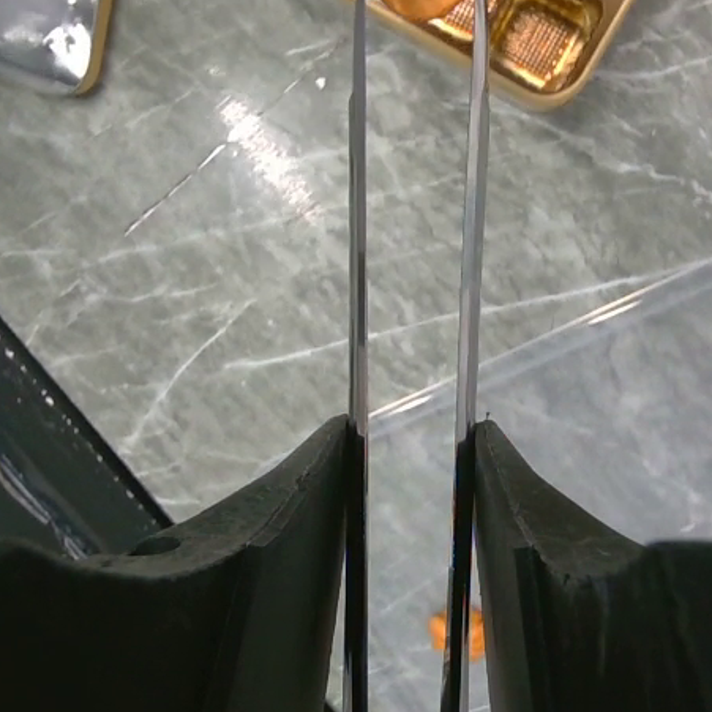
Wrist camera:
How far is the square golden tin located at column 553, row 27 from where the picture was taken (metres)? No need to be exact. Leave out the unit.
0.30
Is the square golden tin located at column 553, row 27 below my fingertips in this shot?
no
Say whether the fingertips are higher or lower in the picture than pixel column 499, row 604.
higher
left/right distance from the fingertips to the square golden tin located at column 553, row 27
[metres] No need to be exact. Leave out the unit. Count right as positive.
0.06
